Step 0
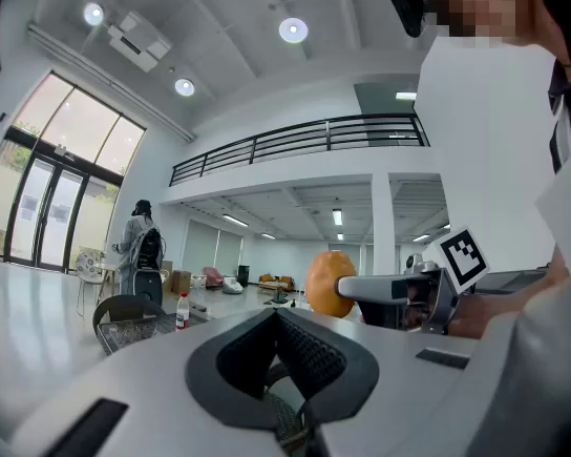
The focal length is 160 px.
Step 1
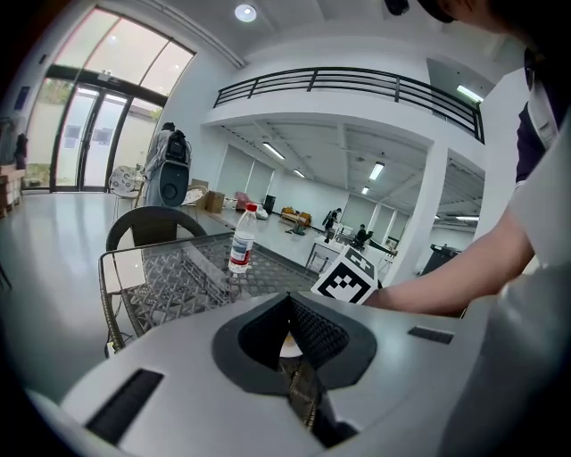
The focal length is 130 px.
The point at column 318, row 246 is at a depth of 1.78 metres.
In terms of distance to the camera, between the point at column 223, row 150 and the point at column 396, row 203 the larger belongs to the point at column 396, row 203.
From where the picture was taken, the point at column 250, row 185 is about 5.69 metres away.
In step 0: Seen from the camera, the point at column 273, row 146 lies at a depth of 2.84 metres.
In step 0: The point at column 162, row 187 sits 3.77 metres from the camera.
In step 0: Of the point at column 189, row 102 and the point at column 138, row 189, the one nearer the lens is the point at column 138, row 189.
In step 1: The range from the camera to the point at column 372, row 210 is 5.36 metres.
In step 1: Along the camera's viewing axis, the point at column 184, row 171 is 1.10 metres out.
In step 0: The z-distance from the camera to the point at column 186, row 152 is 4.19 metres.
